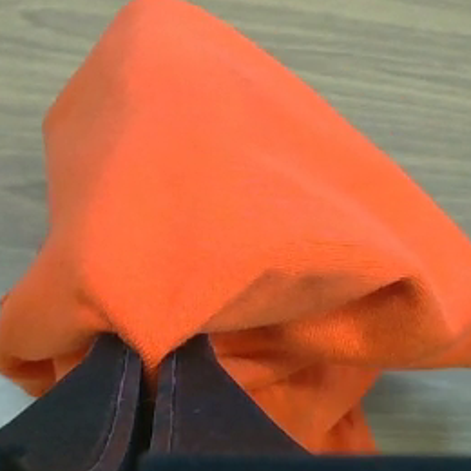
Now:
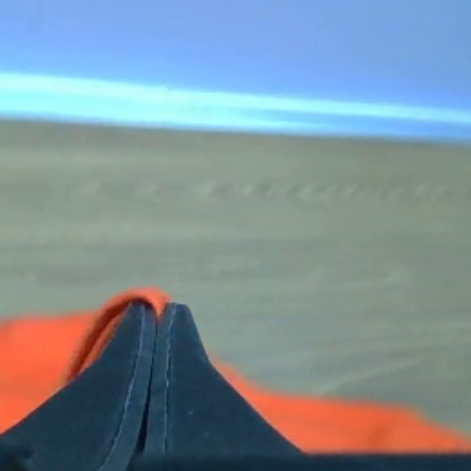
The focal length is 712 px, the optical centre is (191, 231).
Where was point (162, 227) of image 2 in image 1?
[407, 9]
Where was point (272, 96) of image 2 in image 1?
out of view
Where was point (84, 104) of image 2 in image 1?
out of view
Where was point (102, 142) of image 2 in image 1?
out of view
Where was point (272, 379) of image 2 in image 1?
out of view
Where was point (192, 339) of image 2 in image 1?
on the gripper
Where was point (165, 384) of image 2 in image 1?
on the gripper
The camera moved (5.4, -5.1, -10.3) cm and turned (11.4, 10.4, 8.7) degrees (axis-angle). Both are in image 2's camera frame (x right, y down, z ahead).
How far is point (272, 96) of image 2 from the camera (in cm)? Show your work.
In image 1: out of view, so can't triangulate
Depth ≈ 63.2 cm
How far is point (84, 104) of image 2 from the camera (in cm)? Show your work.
In image 1: out of view, so can't triangulate
Depth ≈ 57.4 cm
